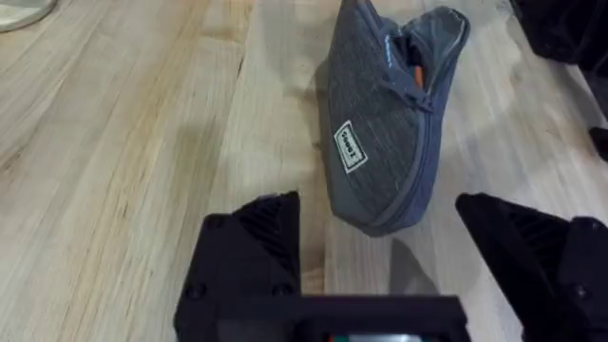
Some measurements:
In this image, the depth of the spot at pixel (588, 76) is roughly 47.2 cm.
Of the spot at pixel (484, 42) and the spot at pixel (47, 220), the more distant from the viewpoint is the spot at pixel (484, 42).
Comparing the spot at pixel (457, 158) with the spot at pixel (162, 278), the nearer to the camera is the spot at pixel (162, 278).
